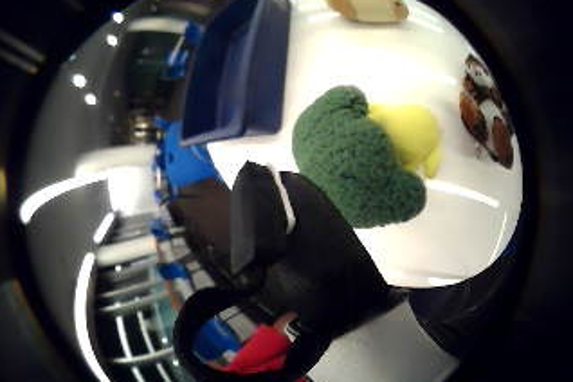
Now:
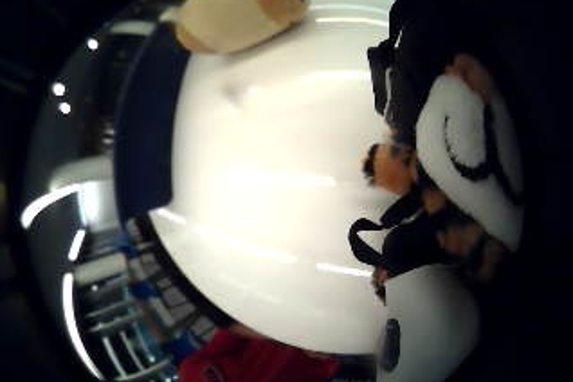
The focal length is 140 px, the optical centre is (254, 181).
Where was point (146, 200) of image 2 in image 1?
[264, 119]
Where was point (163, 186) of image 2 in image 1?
[277, 111]
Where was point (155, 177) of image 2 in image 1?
[273, 99]
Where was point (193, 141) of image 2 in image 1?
[318, 70]
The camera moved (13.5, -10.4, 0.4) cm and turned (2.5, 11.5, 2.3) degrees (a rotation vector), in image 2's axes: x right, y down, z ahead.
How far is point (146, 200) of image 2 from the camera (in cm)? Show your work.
Match in image 1: (264, 119)
Lens distortion: too large to triangulate
Depth ≈ 17.5 cm
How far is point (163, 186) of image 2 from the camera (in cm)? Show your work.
Match in image 1: (277, 111)
Lens distortion: too large to triangulate
Depth ≈ 19.6 cm
